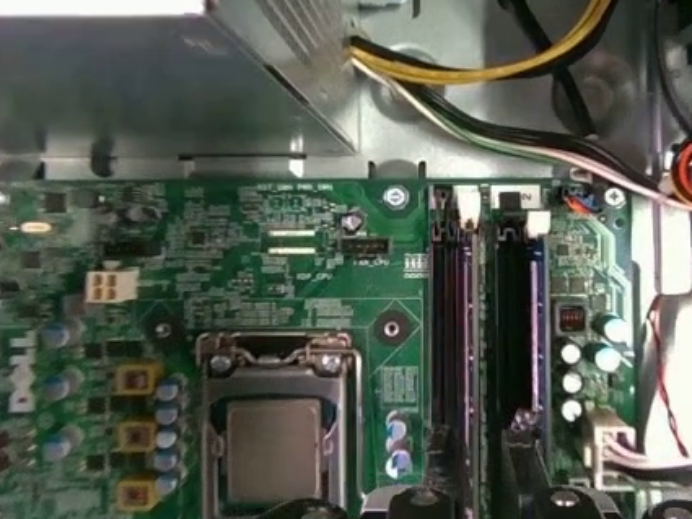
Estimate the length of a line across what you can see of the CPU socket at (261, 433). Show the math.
Real size ≈ 5.1 cm
Opposite edges: (203, 436), (362, 428)
Size in the image = √((362 − 203)² + (436 − 428)²) = 159 px
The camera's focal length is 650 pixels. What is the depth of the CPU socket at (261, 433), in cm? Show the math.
Depth = focal length × real size / size in the image = 650 × 5.1 / 159 = 20.8 cm
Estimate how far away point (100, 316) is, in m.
0.21
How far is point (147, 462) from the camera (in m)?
0.21
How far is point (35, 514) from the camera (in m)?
0.21
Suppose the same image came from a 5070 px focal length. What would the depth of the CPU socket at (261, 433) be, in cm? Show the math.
Depth = focal length × real size / size in the image = 5070 × 5.1 / 159 = 162.6 cm
